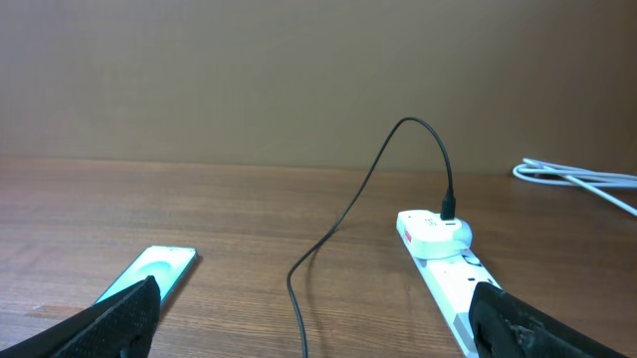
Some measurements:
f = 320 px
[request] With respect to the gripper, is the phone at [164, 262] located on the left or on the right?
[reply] Left.
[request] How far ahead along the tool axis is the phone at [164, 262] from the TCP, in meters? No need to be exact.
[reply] 0.22m.
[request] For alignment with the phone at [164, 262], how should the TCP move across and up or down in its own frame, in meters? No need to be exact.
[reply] 0.18m left, 0.17m down.
